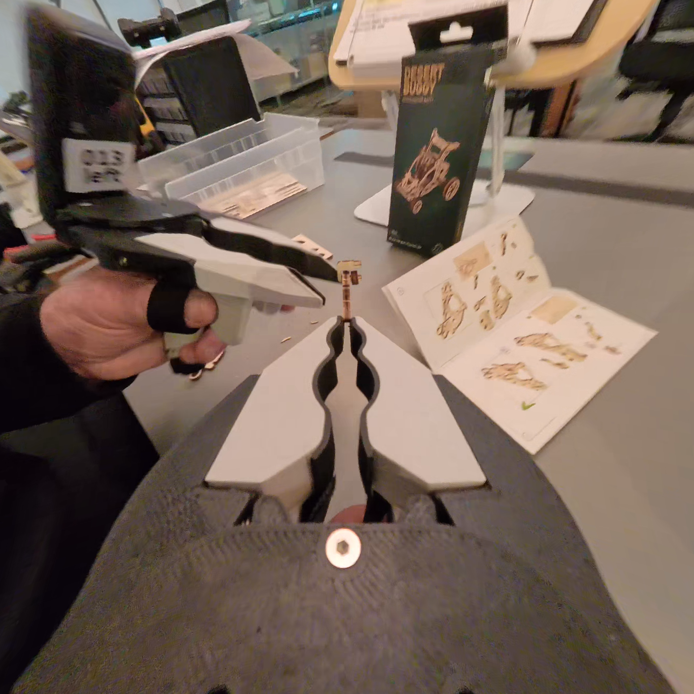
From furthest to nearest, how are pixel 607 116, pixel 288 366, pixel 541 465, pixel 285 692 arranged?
pixel 607 116
pixel 541 465
pixel 288 366
pixel 285 692

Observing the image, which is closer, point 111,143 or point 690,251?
point 111,143

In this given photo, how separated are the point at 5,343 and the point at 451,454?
26.3cm

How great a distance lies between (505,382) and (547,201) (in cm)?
31.7

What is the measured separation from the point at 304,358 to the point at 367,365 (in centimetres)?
2.2

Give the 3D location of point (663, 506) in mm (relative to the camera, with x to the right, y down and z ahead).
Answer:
(186, 94, 171)

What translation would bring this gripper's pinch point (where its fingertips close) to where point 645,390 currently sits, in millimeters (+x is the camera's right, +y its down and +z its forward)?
(220, 47, 63)

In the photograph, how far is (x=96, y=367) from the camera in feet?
0.653

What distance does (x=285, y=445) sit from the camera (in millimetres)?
71

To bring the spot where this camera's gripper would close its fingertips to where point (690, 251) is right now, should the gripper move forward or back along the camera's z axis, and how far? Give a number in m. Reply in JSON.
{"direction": "forward", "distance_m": 0.142}

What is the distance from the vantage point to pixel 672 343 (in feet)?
0.770

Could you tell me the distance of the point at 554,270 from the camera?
1.023 feet

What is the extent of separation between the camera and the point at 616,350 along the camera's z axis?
0.237m

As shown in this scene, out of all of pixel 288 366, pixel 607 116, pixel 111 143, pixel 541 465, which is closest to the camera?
pixel 288 366

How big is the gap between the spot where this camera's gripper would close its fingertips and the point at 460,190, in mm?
233

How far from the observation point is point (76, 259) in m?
0.549

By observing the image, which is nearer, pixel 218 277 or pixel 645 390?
pixel 218 277

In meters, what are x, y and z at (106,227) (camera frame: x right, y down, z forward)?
(-0.131, -0.065, 0.159)

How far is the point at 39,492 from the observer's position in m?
0.209

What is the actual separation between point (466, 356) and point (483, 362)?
0.048 feet

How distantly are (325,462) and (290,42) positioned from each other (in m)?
6.050

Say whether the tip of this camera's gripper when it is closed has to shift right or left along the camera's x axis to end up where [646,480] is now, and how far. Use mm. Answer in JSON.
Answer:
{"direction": "right", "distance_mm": 186}

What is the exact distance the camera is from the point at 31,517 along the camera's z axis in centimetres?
19.4

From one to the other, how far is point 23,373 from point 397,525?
0.843ft

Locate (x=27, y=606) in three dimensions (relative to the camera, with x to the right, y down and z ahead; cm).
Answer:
(-18.3, 14.9, 16.7)

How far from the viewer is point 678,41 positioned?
1134mm

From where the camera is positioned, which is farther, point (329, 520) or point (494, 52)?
point (494, 52)
